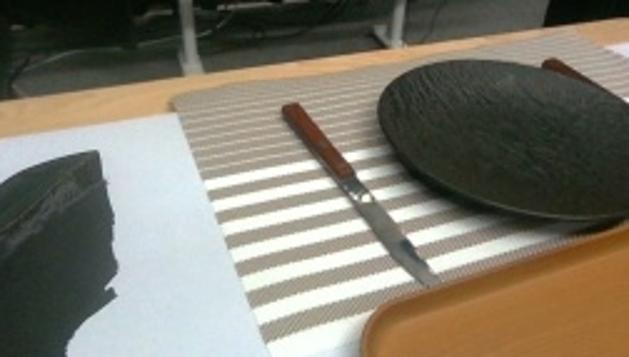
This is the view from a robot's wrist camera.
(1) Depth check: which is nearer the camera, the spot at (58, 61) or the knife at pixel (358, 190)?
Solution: Of the spot at (58, 61) and the knife at pixel (358, 190), the shallower in depth is the knife at pixel (358, 190).
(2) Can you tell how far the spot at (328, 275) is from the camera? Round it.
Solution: The spot at (328, 275) sits 31 centimetres from the camera.
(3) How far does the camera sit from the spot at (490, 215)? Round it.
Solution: Measured from the camera, the spot at (490, 215) is 35 centimetres away.
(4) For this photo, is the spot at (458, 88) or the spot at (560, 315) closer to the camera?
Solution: The spot at (458, 88) and the spot at (560, 315) differ in depth, and the closer of them is the spot at (560, 315).
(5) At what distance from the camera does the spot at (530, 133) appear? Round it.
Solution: Along the camera's viewing axis, the spot at (530, 133) is 41 centimetres out.
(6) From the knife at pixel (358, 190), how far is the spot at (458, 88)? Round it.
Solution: A string stretched from the knife at pixel (358, 190) to the spot at (458, 88) would measure 15 centimetres.
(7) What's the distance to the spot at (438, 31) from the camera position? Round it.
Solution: The spot at (438, 31) sits 217 centimetres from the camera.
